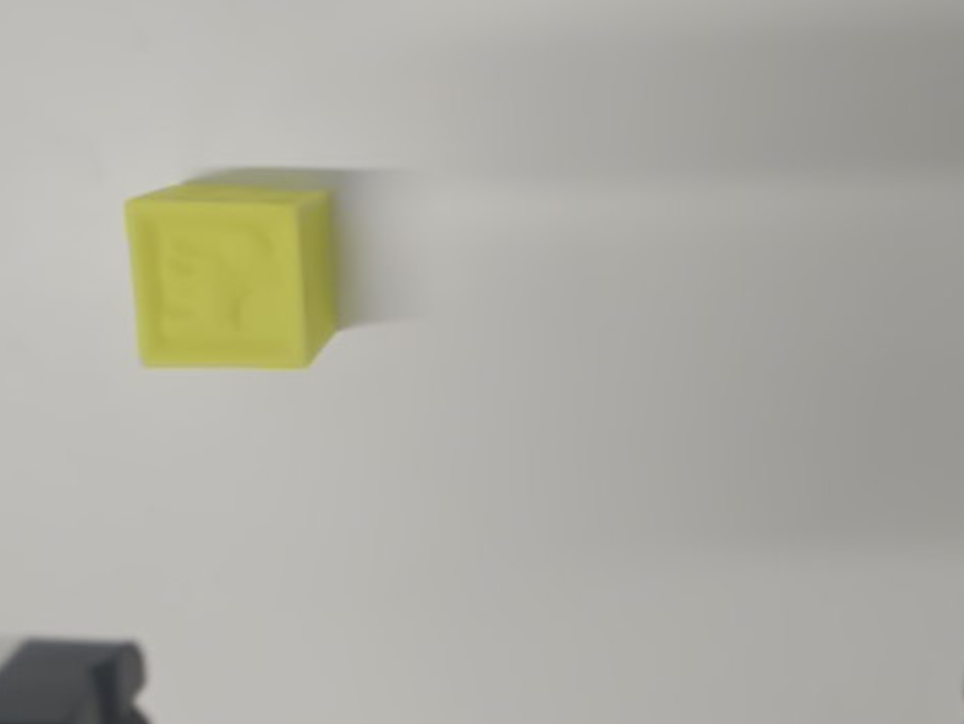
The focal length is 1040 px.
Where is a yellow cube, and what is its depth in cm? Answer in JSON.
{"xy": [231, 280], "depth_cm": 33.9}
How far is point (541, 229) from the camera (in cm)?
38.3
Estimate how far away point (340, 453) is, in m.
0.406
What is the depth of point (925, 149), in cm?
37.8
